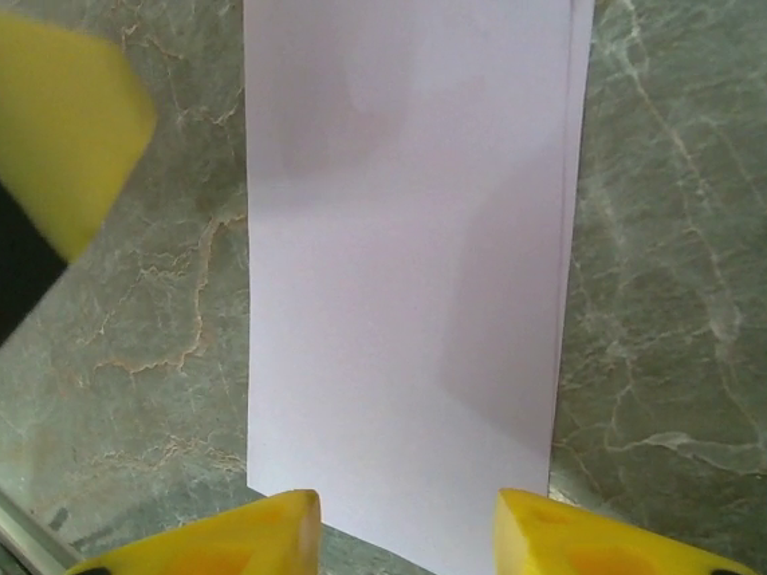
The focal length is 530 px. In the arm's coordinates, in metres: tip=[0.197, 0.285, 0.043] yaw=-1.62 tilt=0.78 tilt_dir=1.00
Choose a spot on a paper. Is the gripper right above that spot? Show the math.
Paper: at (415, 123)
Where the gripper would land: (491, 468)
Gap right in the picture ≈ -0.021 m
Gap up in the picture ≈ 0.076 m
Picture right, in the arm's axes = (cos(yaw), sin(yaw)) = (cos(-1.62), sin(-1.62)) = (-0.049, -0.999)
Picture up, in the arm's axes = (-sin(yaw), cos(yaw)) = (0.999, -0.049)
Move = gap right × picture right + gap up × picture up = -0.021 × (-0.049, -0.999) + 0.076 × (0.999, -0.049) = (0.077, 0.017) m
Target = tip + move = (0.197, 0.285) + (0.077, 0.017) = (0.274, 0.302) m
Length of the move = √(0.077² + 0.017²) = 0.079 m
Lined up (within 0.02 m)? 0.079 ≥ 0.02, so no
